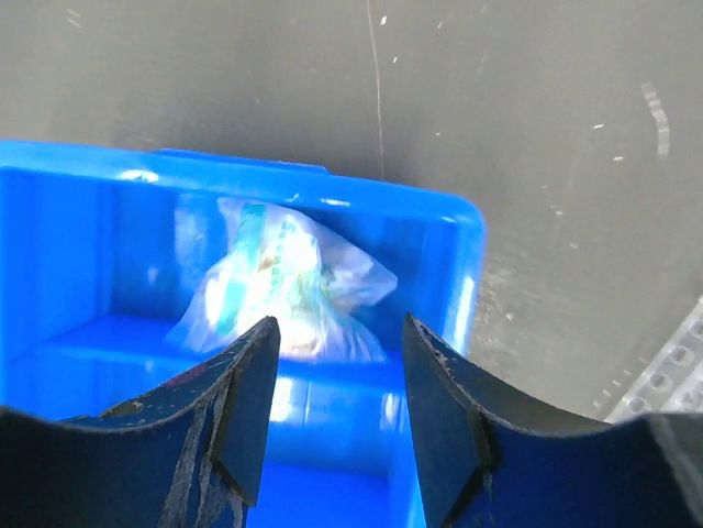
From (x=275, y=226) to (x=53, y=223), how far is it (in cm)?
11.0

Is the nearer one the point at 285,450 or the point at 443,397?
the point at 443,397

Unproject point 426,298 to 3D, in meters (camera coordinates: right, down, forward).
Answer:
(0.044, 0.018, 0.249)

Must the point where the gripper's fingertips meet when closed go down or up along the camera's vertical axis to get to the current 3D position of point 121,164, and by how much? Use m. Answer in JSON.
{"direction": "up", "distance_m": 0.057}

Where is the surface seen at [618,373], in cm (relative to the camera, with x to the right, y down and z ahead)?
(16.1, 6.3, 25.6)

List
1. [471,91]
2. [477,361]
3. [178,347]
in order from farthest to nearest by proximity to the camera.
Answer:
[477,361], [471,91], [178,347]

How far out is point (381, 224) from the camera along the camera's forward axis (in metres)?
0.243

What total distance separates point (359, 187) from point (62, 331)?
0.179 metres

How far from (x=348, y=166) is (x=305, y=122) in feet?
0.111

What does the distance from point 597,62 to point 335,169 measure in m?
0.152

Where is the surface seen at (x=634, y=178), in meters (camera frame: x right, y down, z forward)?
(0.158, -0.049, 0.237)

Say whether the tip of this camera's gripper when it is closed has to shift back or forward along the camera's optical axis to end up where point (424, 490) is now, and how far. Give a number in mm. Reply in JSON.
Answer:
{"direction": "back", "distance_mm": 43}

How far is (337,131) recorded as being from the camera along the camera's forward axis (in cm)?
23.8

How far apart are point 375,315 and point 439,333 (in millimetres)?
84

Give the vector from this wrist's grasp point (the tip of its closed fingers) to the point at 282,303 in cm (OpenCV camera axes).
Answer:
(-3.0, -0.3, 6.5)

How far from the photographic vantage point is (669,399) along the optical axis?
0.248m

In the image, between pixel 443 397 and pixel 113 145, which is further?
pixel 113 145

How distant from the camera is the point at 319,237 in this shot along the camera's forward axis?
22.1 cm

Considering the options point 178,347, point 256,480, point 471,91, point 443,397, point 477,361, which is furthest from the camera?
point 477,361

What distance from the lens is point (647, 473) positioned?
34 millimetres

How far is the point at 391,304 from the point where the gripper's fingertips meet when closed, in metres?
0.105

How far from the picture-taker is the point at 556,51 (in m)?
0.228

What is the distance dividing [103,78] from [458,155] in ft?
0.663

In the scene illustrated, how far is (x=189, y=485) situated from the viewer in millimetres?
63

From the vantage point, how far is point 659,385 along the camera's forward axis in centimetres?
25.1

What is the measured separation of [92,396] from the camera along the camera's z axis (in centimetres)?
25.6
